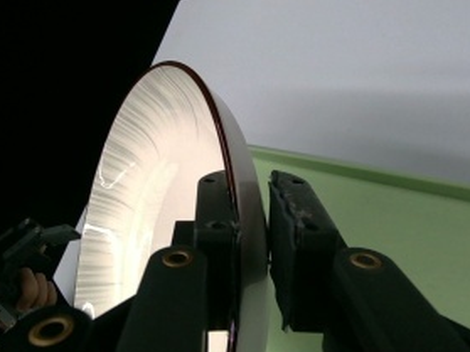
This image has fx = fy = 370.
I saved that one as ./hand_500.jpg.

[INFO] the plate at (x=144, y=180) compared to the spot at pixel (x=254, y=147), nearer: plate at (x=144, y=180)
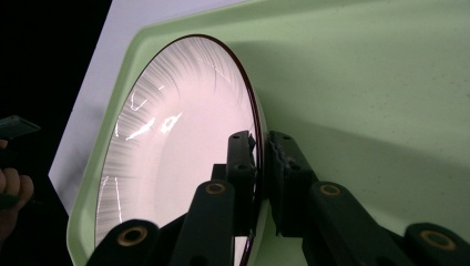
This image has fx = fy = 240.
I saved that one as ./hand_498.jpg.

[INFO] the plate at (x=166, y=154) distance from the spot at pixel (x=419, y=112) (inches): 6.6
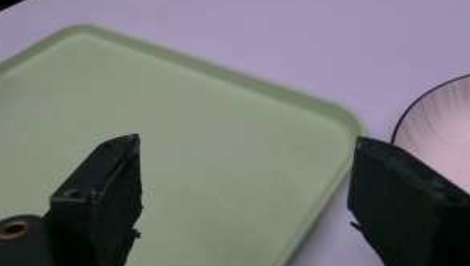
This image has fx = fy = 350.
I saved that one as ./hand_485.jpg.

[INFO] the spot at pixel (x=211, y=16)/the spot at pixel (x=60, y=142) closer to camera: spot at pixel (x=60, y=142)
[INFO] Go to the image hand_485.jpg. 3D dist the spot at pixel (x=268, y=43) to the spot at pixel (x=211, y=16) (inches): 3.8
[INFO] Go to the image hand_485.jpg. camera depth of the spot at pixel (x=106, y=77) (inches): 13.4
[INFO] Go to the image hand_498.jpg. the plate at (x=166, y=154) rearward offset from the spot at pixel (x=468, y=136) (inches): 4.5
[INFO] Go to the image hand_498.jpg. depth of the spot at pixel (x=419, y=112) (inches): 3.7
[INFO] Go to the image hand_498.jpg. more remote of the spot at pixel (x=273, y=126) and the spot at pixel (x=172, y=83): spot at pixel (x=172, y=83)
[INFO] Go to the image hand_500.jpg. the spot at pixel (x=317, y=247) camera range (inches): 2.8
